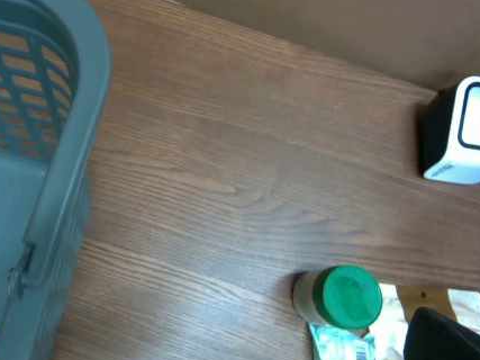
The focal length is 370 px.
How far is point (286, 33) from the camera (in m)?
0.550
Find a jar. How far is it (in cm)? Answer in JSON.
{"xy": [336, 291], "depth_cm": 37.6}
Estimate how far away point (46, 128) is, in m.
0.359
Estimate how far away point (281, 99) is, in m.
0.528
